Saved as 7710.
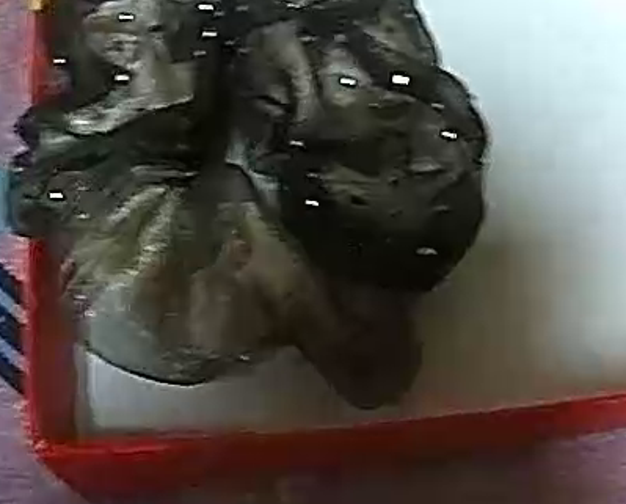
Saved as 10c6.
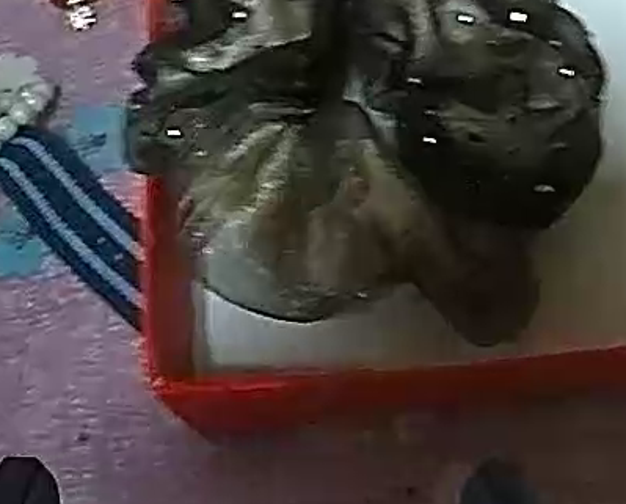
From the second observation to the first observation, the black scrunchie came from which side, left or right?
right

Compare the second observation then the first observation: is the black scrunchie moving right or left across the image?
left

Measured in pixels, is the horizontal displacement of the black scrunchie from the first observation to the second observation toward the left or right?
right

